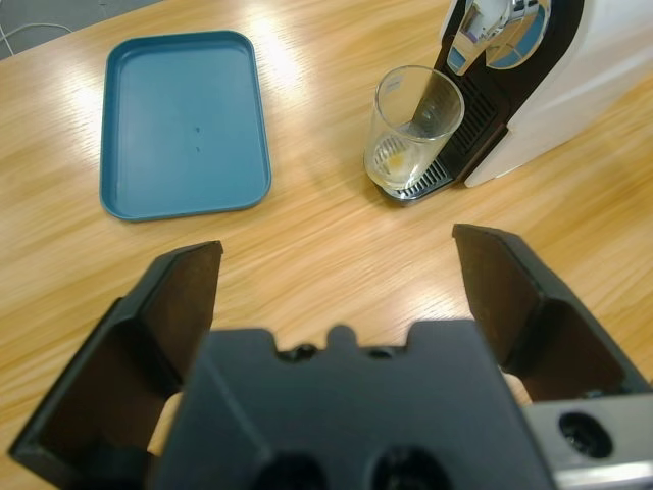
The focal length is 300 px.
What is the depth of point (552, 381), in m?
0.075
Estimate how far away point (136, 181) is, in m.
0.314
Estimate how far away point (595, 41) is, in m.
0.167
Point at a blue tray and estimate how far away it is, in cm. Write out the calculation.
Pixel: (183, 123)
Opposite edges: (101, 133), (262, 117)
Apparent size = sqrt((262 - 101)**2 + (133 - 117)**2) = 162 px
Physical size ~ 17.0 cm
Depth = focal length * physical size / apparent size = 300 * 17.0 / 162 = 31.5 cm
